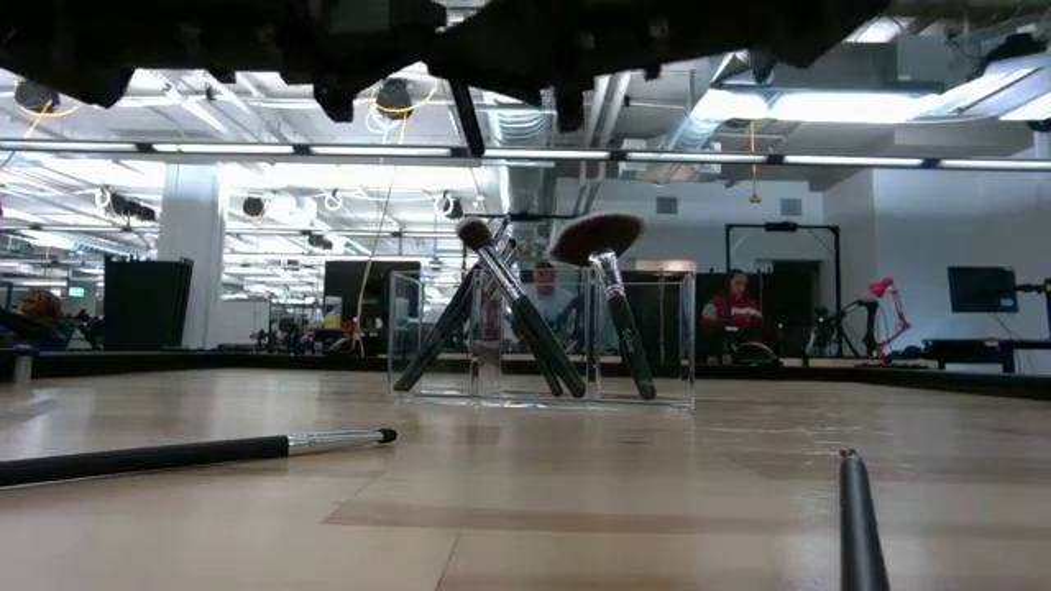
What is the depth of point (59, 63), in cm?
29.4
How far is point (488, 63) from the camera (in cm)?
31.4
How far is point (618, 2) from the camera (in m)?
0.299
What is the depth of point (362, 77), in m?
0.350
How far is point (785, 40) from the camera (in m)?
0.296
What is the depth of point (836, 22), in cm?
30.9
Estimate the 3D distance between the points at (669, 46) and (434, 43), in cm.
14.1
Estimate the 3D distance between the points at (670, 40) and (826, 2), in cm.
9.0
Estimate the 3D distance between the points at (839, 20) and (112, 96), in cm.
43.1
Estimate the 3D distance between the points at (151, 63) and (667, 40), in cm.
30.3
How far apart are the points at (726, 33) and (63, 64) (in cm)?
36.9
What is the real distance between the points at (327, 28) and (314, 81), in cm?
9.8
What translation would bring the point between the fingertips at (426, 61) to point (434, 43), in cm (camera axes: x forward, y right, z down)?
-1.1, 0.7, -0.6
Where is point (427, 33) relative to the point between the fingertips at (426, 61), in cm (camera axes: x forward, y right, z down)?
0.1, 0.1, -1.8
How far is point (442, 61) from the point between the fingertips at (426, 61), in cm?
2.0
